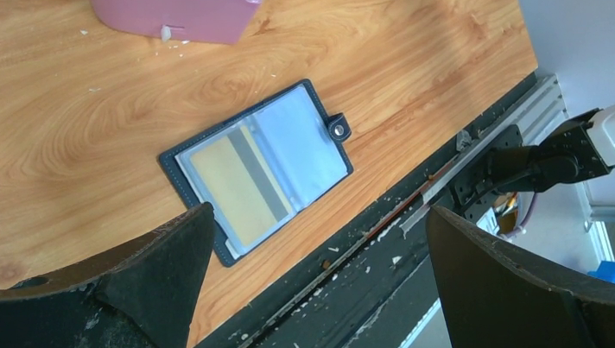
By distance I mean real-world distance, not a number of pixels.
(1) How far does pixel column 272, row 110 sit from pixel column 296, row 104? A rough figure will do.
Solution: around 0.03 m
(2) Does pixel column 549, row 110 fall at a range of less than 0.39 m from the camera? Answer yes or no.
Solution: no
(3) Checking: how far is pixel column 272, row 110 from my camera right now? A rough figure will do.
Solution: around 0.33 m
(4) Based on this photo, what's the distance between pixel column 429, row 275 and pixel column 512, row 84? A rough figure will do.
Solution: around 0.36 m
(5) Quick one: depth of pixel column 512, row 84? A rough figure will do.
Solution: around 0.58 m
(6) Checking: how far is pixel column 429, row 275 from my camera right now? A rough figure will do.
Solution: around 0.44 m
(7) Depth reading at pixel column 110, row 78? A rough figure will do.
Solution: around 0.27 m
